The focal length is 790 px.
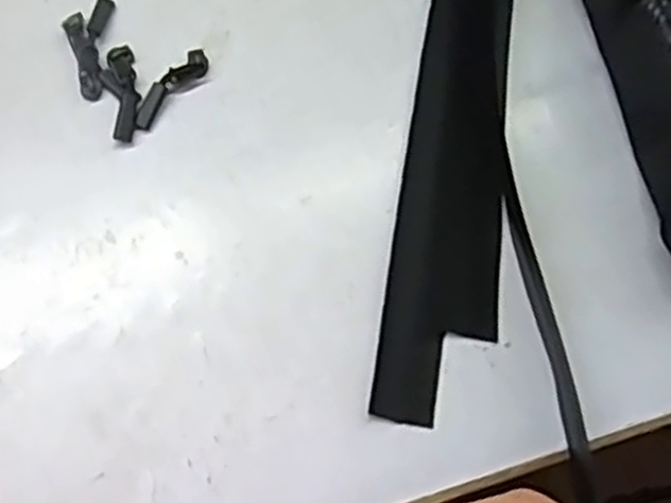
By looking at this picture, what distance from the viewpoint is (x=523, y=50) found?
0.435 metres

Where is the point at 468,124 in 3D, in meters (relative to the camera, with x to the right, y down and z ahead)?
(0.064, -0.064, 0.411)

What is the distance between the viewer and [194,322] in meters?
0.360

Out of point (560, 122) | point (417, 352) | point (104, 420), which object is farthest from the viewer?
point (560, 122)

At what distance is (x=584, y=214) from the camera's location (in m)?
0.414

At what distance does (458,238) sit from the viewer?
1.294 feet

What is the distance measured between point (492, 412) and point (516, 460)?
22 mm

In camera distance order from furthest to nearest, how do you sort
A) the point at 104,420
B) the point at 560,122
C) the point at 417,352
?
1. the point at 560,122
2. the point at 417,352
3. the point at 104,420

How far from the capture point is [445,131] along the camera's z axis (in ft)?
1.332

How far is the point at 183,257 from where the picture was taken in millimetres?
367

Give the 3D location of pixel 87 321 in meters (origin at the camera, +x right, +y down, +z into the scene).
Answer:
(-0.113, 0.032, 0.349)

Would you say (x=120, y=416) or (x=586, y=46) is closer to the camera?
(x=120, y=416)

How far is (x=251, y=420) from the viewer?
0.353m

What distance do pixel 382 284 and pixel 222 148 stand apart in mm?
101

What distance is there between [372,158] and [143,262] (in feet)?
0.403

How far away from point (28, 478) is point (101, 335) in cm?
6.8

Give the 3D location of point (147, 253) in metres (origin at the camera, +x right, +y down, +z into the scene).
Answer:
(-0.089, 0.001, 0.364)

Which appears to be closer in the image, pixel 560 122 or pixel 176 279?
pixel 176 279

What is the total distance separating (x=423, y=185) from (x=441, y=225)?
21 millimetres

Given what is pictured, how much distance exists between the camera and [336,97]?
40.5 centimetres

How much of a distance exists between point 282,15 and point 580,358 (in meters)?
0.222

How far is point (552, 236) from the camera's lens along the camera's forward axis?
0.410 metres

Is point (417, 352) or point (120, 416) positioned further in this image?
point (417, 352)
